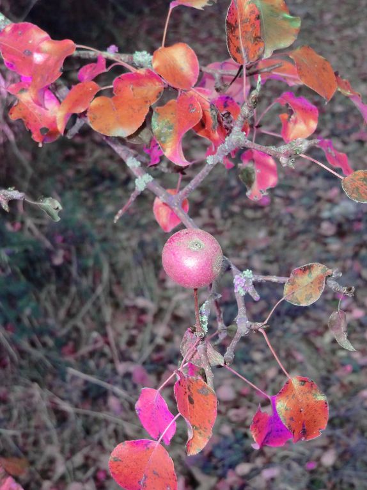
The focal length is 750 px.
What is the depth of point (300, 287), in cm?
48.6
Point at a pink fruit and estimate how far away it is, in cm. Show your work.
Pixel: (192, 258)
Edge pixels: (163, 246), (220, 269)
Size in pixels = √((220 − 163)² + (269 − 246)²) = 61 px
Physical size ≈ 3.7 cm
Distance = focal length × physical size / size in pixels = 750 × 3.7 / 61 = 45.5 cm
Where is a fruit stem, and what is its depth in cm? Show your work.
Pixel: (197, 316)
Edge pixels: (194, 287), (201, 337)
Size in pixels = √((201 − 194)² + (337 − 287)²) = 50 px
Physical size ≈ 3.0 cm
Distance = focal length × physical size / size in pixels = 750 × 3.0 / 50 = 45.0 cm
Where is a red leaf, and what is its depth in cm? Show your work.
Pixel: (196, 410)
Edge pixels: (191, 377), (201, 449)
Size in pixels = √((201 − 191)² + (449 − 377)²) = 73 px
Physical size ≈ 4.1 cm
Distance = focal length × physical size / size in pixels = 750 × 4.1 / 73 = 42.1 cm
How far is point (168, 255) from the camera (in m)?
0.466
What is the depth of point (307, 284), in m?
0.483
